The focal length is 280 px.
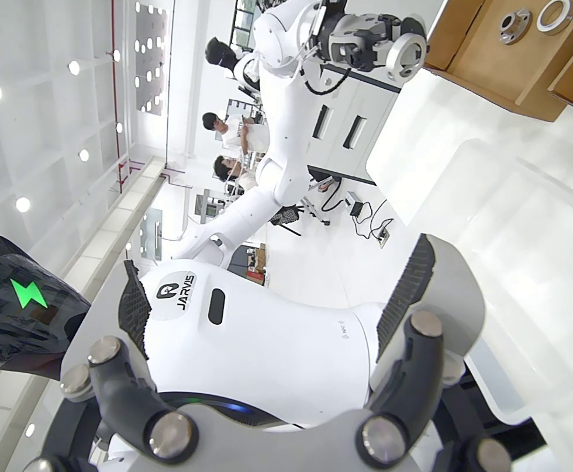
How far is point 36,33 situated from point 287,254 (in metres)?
4.126

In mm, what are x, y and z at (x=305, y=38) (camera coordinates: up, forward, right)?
(282, 399, 24)

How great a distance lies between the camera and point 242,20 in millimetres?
4622

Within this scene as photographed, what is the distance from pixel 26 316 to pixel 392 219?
6.301 ft

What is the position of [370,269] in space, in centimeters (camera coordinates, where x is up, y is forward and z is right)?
(-24.5, 208.9, 60.3)

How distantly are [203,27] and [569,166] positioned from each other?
580.7 centimetres

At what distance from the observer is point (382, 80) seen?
97.9cm

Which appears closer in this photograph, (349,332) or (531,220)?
(531,220)

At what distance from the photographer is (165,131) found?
5626mm

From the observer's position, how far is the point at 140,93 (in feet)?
17.257

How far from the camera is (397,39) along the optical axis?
0.331m

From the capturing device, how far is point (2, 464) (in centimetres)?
284.7

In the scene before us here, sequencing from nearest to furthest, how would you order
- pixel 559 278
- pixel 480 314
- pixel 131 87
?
pixel 480 314
pixel 559 278
pixel 131 87

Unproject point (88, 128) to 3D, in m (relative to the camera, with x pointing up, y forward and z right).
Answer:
(1.721, 4.358, -3.181)

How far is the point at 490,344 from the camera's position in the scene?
382 mm

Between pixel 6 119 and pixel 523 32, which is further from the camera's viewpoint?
pixel 6 119

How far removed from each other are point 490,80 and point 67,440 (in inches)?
25.95

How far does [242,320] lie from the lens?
0.427 m

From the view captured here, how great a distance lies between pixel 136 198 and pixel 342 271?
4591 millimetres

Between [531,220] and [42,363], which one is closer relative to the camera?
[531,220]

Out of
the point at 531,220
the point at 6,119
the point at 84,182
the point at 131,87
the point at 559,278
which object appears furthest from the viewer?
the point at 131,87

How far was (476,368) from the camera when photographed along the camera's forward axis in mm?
306

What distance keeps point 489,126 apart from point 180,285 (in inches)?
22.44
